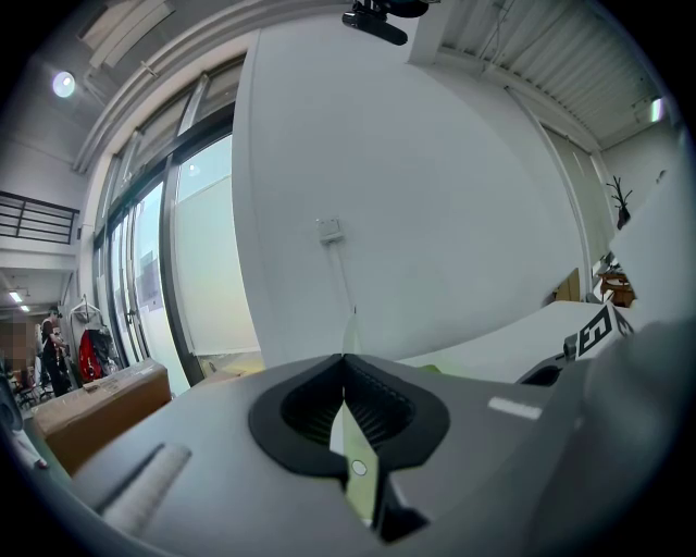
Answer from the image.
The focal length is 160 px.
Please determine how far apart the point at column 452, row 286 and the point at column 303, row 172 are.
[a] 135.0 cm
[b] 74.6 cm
b

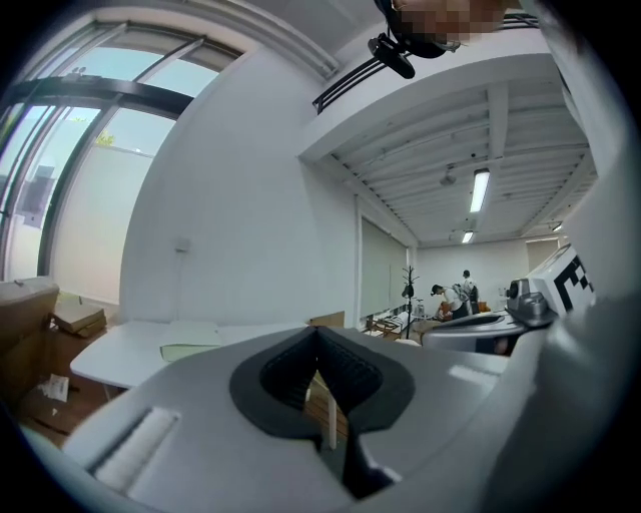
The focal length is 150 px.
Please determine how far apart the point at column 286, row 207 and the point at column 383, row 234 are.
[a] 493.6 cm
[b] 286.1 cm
b

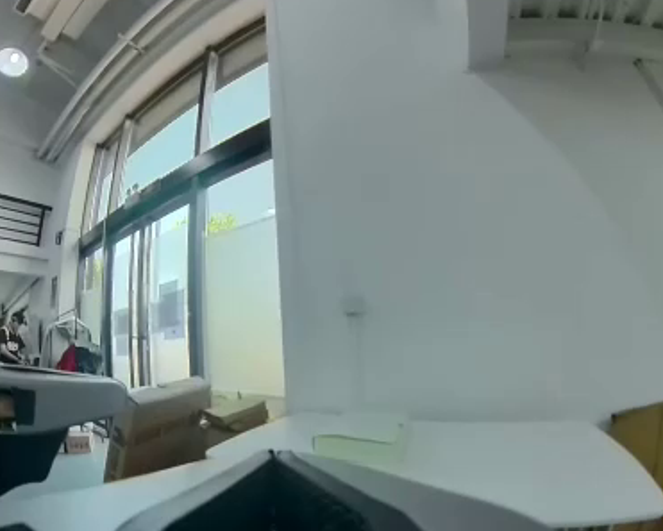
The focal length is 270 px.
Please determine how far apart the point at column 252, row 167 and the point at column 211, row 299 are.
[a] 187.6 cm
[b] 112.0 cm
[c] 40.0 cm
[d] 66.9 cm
b

